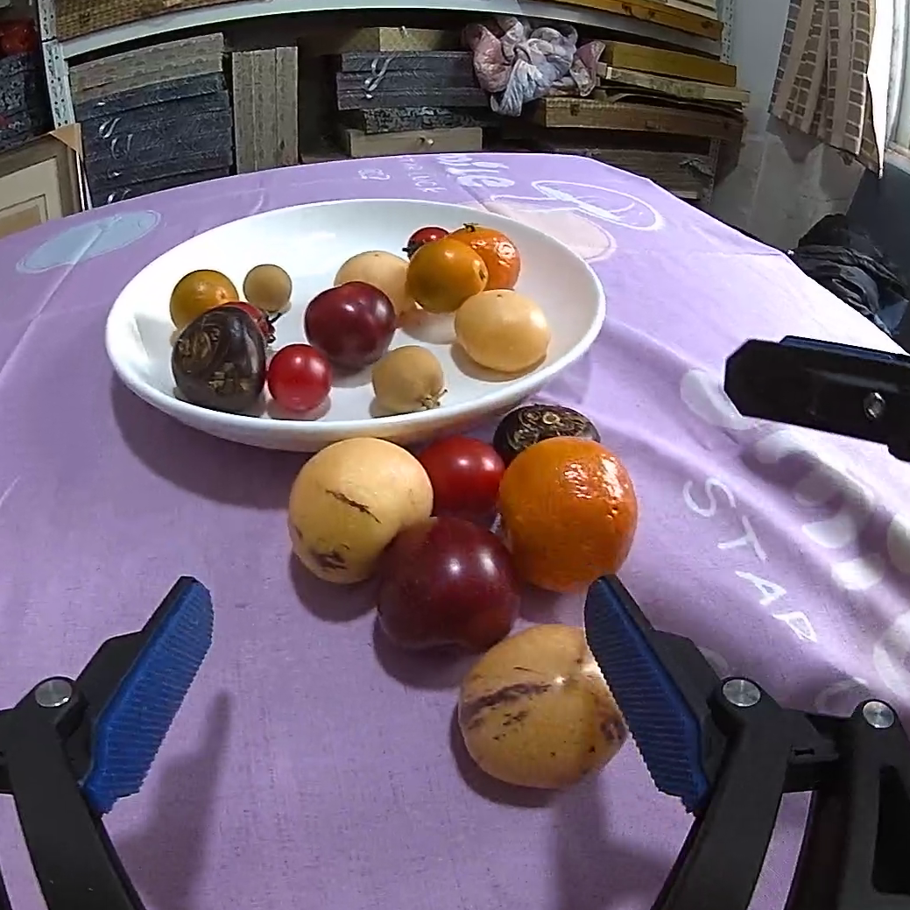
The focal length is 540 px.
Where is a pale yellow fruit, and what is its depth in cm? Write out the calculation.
Pixel: (355, 508)
Endpoints: (298, 558), (407, 451)
Size in the image = √((407 - 298)² + (558 - 451)²) = 153 px
Real size ≈ 4.5 cm
Distance = focal length × real size / size in the image = 540 × 4.5 / 153 = 15.9 cm
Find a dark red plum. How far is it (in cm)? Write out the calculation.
Pixel: (449, 584)
Endpoints: (377, 578), (516, 586)
Size in the image = √((516 - 377)² + (586 - 578)²) = 139 px
Real size ≈ 3.8 cm
Distance = focal length × real size / size in the image = 540 × 3.8 / 139 = 14.8 cm
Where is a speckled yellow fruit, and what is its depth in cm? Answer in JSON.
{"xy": [539, 705], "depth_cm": 10.8}
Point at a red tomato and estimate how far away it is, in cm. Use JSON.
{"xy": [462, 468], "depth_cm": 17.9}
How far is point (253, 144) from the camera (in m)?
1.19
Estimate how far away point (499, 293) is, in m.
0.24
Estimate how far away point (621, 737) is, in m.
0.11
